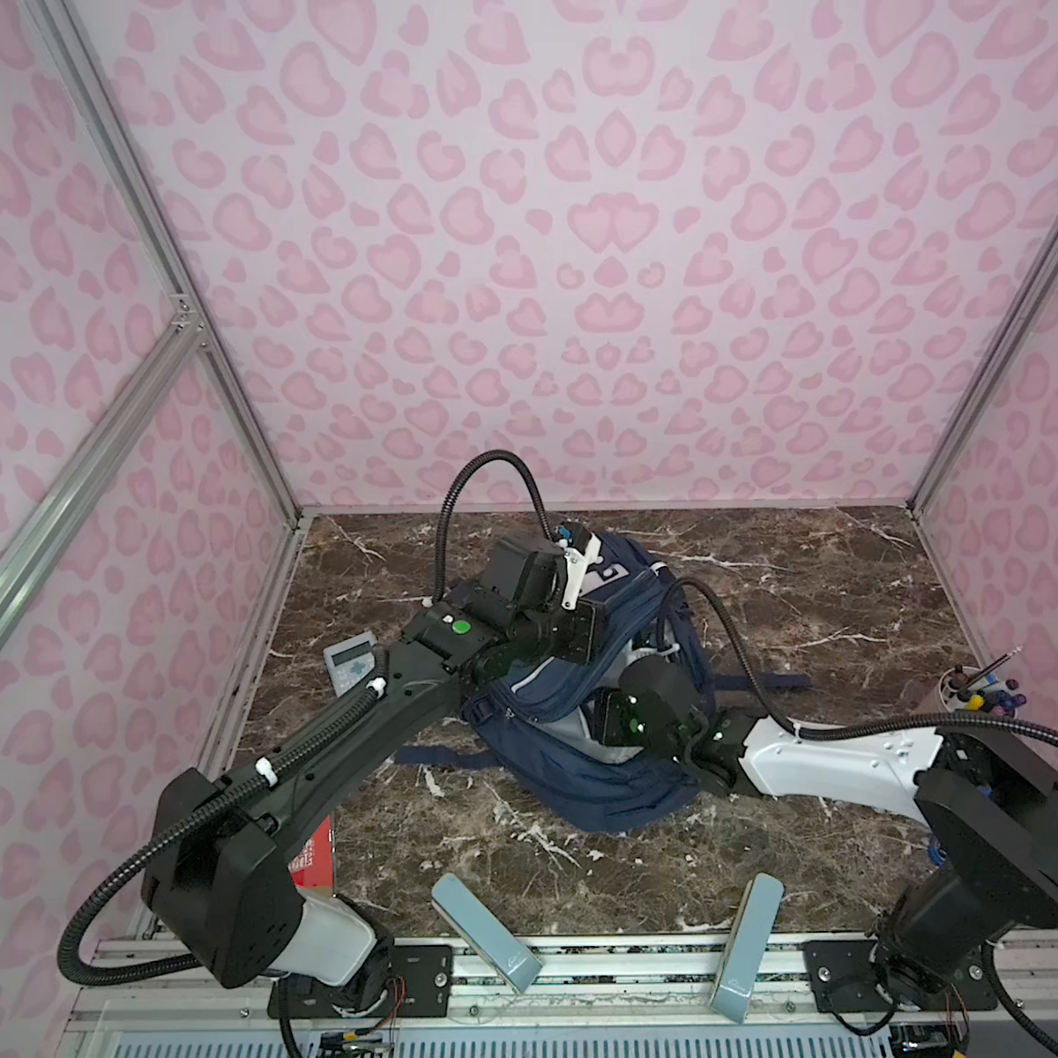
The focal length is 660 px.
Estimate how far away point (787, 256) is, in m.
0.927
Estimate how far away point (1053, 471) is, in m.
0.946
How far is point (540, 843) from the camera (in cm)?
84.8
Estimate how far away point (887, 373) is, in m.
1.065
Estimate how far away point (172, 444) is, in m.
0.940
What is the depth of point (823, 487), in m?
1.248
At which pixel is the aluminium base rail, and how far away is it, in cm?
(657, 1000), 73.6 cm
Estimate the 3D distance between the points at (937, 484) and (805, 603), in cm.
36.4
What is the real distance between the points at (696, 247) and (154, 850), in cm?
90.4
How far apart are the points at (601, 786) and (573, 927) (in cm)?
16.6
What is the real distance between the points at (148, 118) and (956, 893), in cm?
116.5
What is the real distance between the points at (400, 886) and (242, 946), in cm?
42.8
